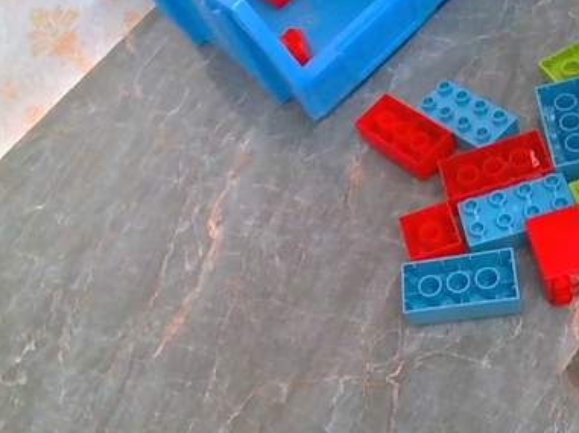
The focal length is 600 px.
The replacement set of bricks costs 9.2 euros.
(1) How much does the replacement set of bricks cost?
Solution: The replacement set of bricks costs 9.2 euros.
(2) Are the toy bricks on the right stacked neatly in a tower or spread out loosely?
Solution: They are spread out loosely on the surface.
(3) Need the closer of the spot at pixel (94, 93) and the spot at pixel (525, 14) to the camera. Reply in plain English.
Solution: The spot at pixel (525, 14), I think.
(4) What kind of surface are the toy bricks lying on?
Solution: They are lying on a grey surface with a veined, stone-like pattern.
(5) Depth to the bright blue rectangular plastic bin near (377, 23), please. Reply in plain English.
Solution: Maybe 42.0 centimeters.
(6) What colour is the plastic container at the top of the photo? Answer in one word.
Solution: Blue
